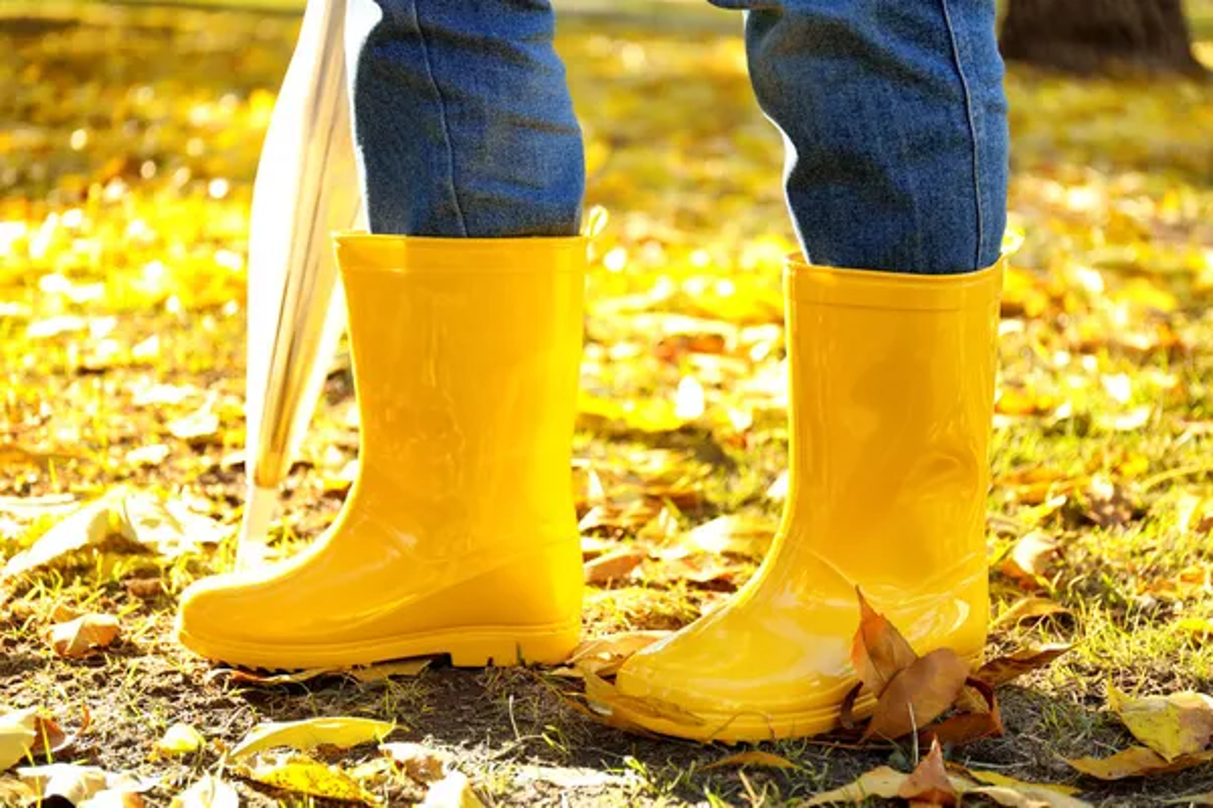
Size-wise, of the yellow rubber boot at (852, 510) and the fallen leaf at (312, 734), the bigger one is the yellow rubber boot.
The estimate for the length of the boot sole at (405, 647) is 0.26 m.
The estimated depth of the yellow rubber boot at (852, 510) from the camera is 1.51 m.
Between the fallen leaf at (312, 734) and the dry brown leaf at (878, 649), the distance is 0.34 m.
